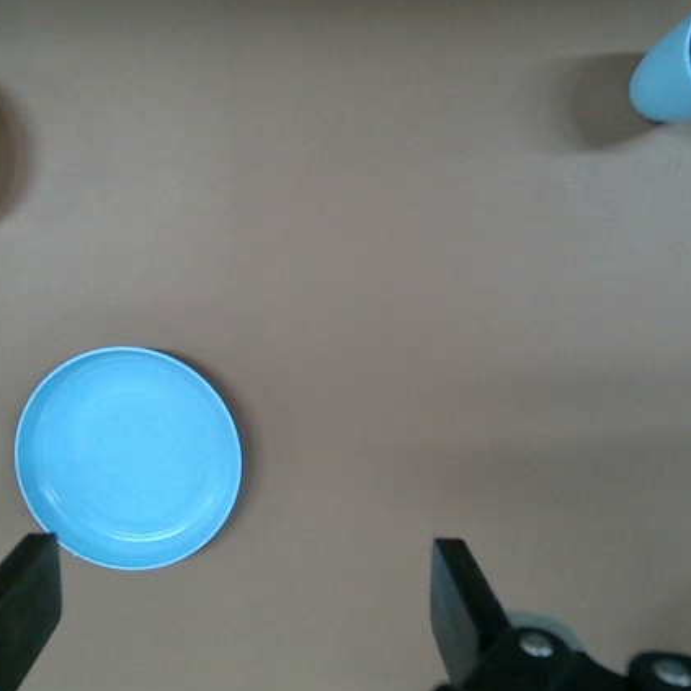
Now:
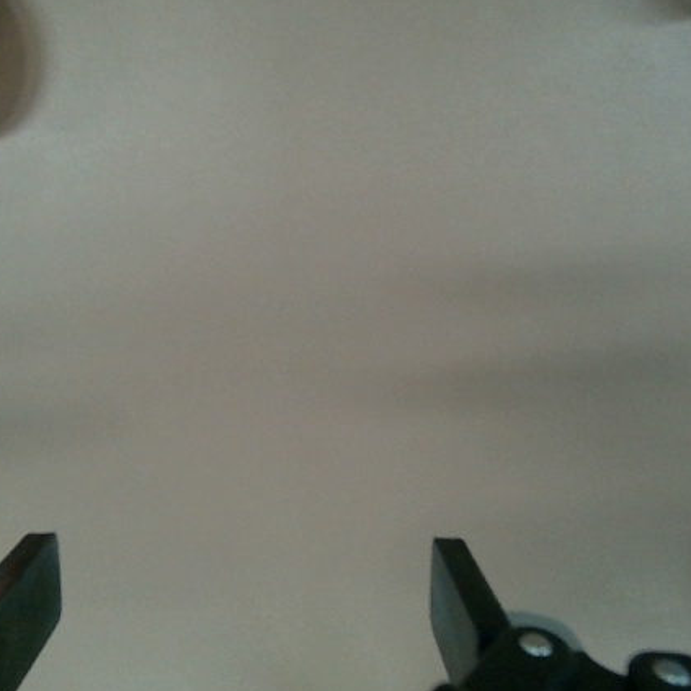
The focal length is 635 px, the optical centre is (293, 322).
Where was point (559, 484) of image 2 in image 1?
[495, 574]
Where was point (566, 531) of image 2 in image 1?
hidden
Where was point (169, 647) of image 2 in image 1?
out of view
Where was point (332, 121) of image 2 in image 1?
[283, 226]
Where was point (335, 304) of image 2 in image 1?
[282, 391]
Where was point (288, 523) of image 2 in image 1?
[231, 605]
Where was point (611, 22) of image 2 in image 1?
[528, 151]
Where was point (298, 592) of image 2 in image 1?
[238, 678]
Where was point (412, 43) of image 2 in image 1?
[355, 162]
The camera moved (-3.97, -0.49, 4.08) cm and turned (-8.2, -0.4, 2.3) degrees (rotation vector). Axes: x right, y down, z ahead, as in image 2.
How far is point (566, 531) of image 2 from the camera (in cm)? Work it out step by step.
In image 1: hidden, so can't triangulate
Estimated depth ≈ 55.6 cm
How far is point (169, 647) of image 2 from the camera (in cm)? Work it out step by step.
In image 1: out of view, so can't triangulate
Estimated depth ≈ 60.1 cm
